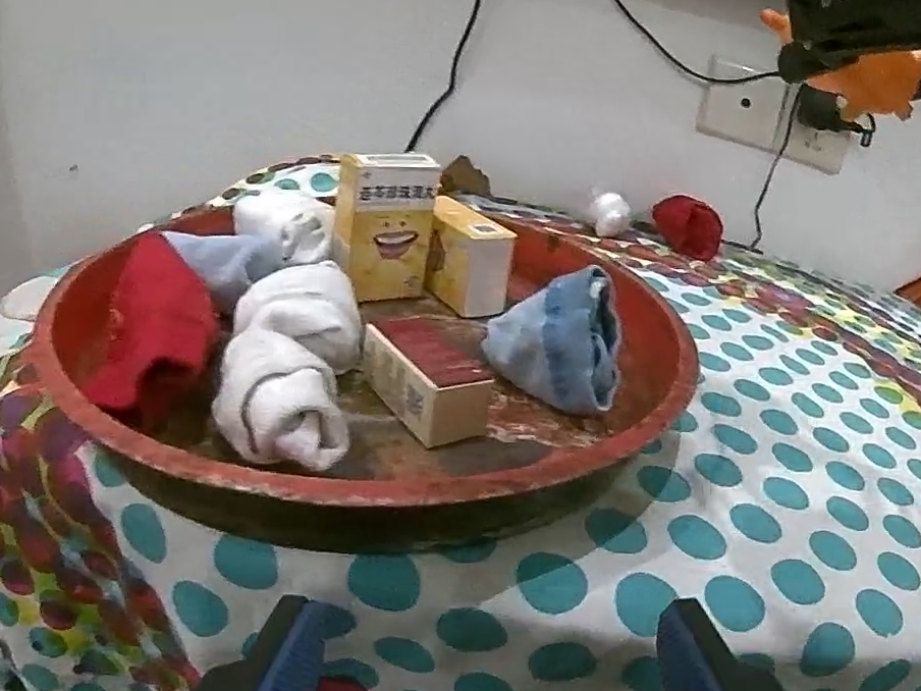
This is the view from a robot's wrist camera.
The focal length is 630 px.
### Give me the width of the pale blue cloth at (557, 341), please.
My estimate is 0.064 meters.

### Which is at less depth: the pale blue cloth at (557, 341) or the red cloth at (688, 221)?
It's the pale blue cloth.

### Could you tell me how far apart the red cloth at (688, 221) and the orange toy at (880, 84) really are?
approx 0.340 meters

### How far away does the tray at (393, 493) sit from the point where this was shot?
Maybe 0.175 meters.

